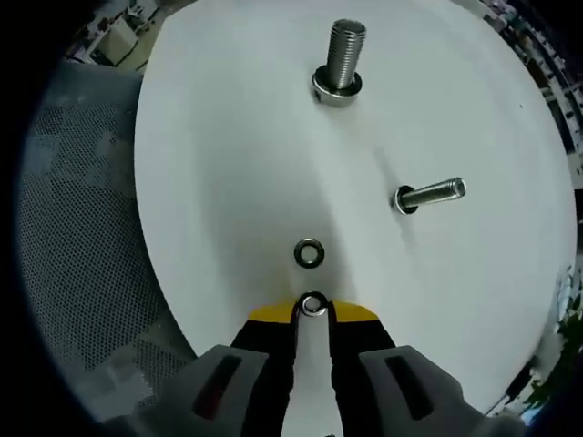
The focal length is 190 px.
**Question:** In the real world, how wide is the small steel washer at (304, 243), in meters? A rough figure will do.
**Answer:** roughly 0.02 m

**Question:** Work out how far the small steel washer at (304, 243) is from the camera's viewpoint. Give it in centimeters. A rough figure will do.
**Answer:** I'd estimate 12 cm.

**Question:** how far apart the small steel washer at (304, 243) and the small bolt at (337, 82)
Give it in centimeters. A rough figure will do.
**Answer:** Best guess: 11 cm.

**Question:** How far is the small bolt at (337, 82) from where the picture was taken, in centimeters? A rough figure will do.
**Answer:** That's 10 cm.

